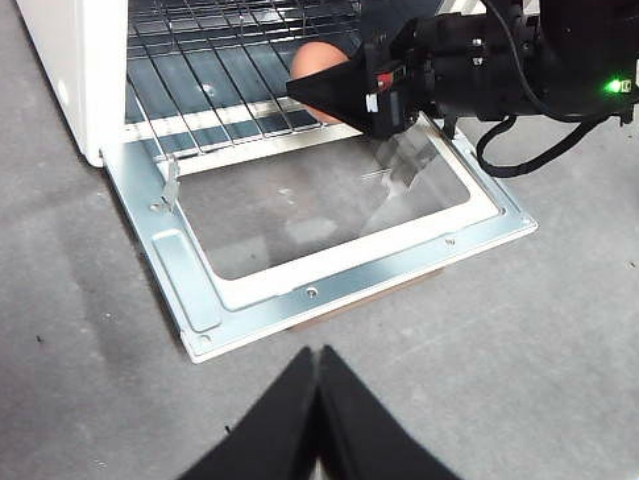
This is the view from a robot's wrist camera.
camera range to the lowered door seen at column 322, row 218: 48 cm
real distance the lowered door seen at column 322, row 218 to the egg seen at column 316, row 61: 12 cm
point column 638, row 191 or the egg seen at column 316, row 61 farther away: point column 638, row 191
camera proximity point column 585, row 214 vs point column 428, row 33: point column 428, row 33
range to point column 53, row 261: 39 cm
point column 71, row 236 depth: 40 cm
camera range to point column 94, row 222: 41 cm
viewer distance to point column 506, row 339: 46 cm
